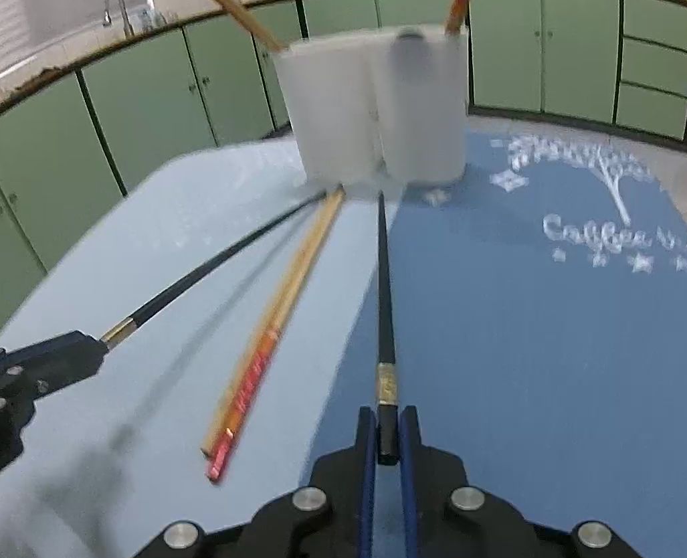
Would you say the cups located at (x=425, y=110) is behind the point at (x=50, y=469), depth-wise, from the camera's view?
yes

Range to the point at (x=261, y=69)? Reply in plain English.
The picture puts the point at (x=261, y=69) at a depth of 73.9in.

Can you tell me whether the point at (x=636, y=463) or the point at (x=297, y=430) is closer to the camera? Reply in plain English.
Of the point at (x=636, y=463) and the point at (x=297, y=430), the camera is closer to the point at (x=636, y=463).

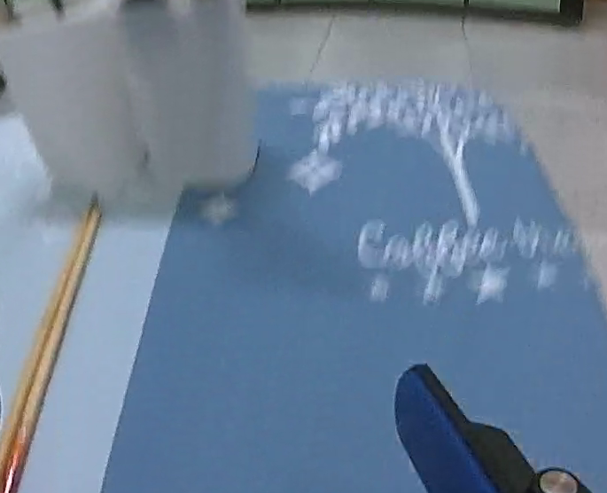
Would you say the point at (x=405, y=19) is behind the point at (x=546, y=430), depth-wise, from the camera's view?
yes

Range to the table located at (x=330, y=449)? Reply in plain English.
The picture puts the table located at (x=330, y=449) at a depth of 8.0in.

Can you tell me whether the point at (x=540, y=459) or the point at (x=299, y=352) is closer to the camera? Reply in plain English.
Of the point at (x=540, y=459) and the point at (x=299, y=352), the camera is closer to the point at (x=540, y=459).

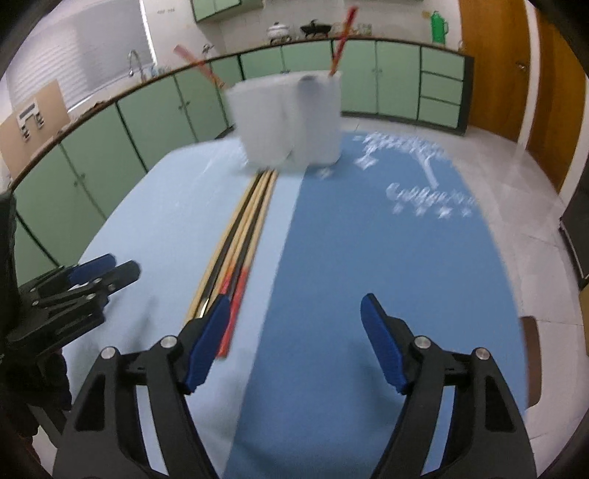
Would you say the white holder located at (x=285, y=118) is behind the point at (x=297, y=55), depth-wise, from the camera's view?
no

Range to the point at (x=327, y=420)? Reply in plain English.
The picture puts the point at (x=327, y=420) at a depth of 4.3in.

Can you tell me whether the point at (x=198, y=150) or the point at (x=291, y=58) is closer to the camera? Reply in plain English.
Of the point at (x=198, y=150) and the point at (x=291, y=58), the camera is closer to the point at (x=198, y=150).

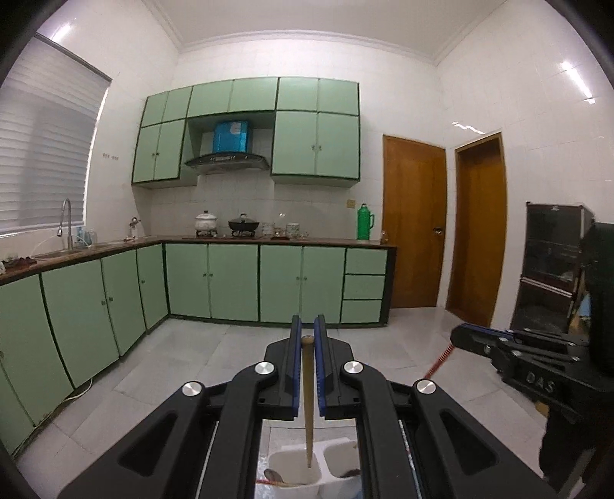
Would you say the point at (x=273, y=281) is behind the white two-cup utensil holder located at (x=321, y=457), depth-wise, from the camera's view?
yes

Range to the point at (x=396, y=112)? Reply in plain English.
The picture puts the point at (x=396, y=112) at a depth of 89.7in.

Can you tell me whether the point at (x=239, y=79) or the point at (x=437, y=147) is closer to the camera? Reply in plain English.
Of the point at (x=239, y=79) and the point at (x=437, y=147), the camera is closer to the point at (x=239, y=79).

